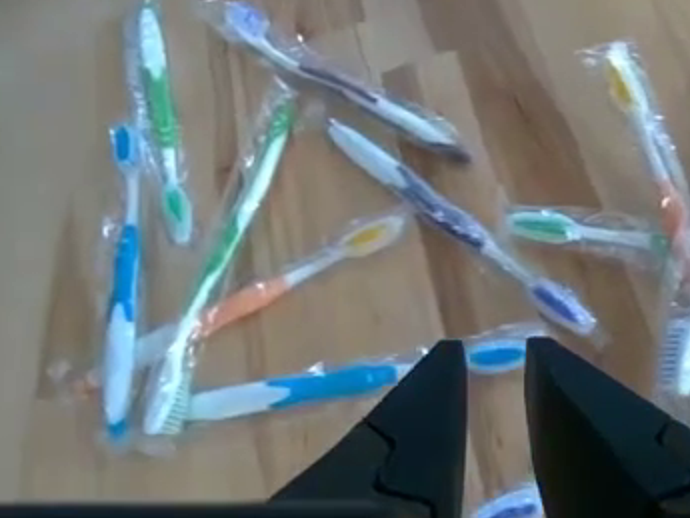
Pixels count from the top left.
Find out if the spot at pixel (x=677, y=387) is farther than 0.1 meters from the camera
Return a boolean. true
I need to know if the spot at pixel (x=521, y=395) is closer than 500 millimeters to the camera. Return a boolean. true
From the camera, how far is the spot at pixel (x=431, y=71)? approximately 35.0 centimeters
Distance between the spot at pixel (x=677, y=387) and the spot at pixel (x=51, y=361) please approximately 30.3 centimeters
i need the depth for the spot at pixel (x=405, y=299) approximately 30.5 centimeters
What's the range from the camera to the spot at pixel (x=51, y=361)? approximately 35.7 centimeters
